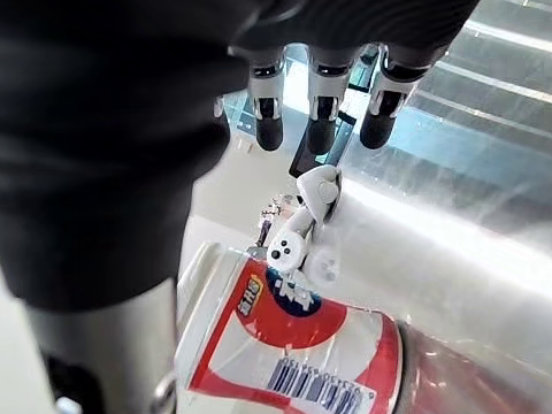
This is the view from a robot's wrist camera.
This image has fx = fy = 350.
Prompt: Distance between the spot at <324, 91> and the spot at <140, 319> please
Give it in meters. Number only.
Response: 0.141

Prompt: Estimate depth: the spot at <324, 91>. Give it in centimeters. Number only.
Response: 17.1

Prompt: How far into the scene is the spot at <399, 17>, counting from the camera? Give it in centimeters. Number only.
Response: 8.7

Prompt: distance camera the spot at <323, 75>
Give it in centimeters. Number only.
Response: 16.3

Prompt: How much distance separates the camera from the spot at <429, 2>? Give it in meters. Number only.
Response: 0.083

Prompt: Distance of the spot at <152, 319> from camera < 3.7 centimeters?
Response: No.

